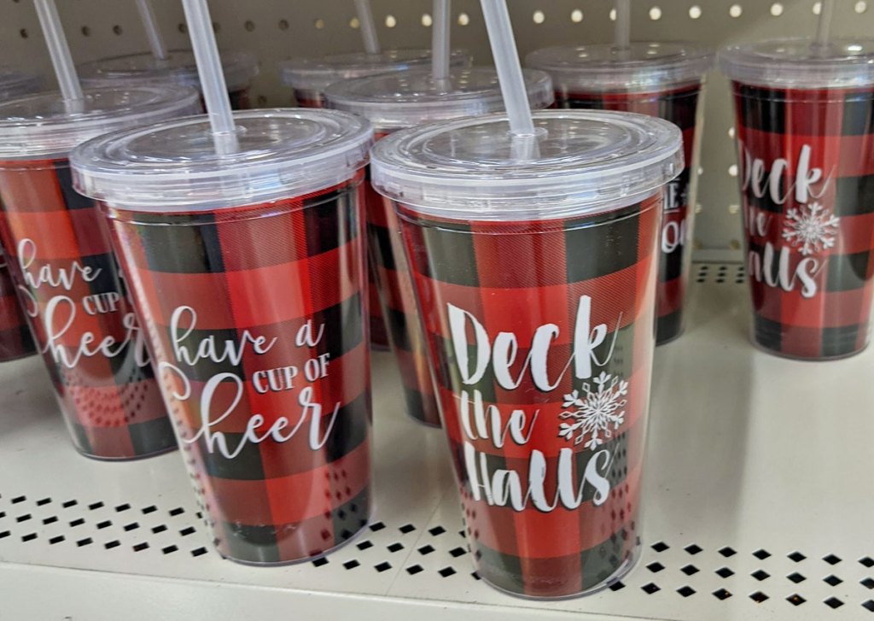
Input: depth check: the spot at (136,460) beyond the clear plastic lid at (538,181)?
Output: yes
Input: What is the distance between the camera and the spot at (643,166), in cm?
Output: 45.0 cm
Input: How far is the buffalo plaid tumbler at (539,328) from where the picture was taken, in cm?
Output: 45.1 cm
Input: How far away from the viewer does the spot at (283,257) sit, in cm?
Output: 48.0 cm
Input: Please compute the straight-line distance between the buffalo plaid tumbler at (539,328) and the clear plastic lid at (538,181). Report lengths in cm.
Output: 4.8 cm
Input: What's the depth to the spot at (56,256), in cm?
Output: 56.1 cm
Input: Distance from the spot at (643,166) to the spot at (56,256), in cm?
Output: 24.6 cm
